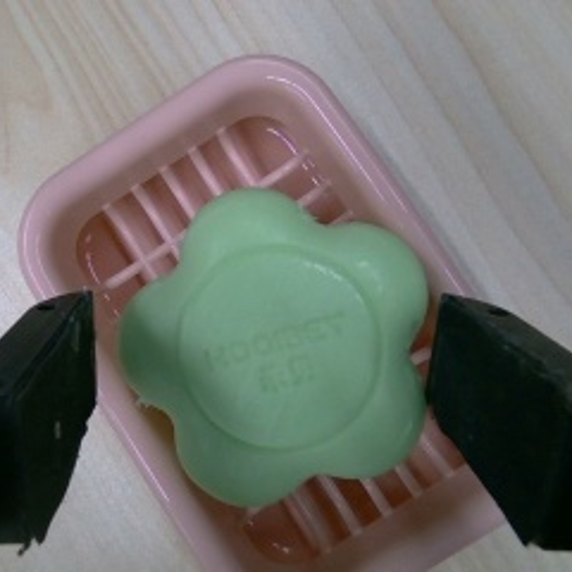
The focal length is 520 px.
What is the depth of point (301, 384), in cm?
9.7
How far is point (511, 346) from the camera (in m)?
0.074
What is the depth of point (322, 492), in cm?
13.2
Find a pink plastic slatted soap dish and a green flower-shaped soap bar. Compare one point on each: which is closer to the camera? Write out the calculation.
Pink plastic slatted soap dish: pixel (65, 203), depth ≈ 12.4 cm
Green flower-shaped soap bar: pixel (277, 344), depth ≈ 9.8 cm
Compare the depths: 9.8 < 12.4
Answer: green flower-shaped soap bar
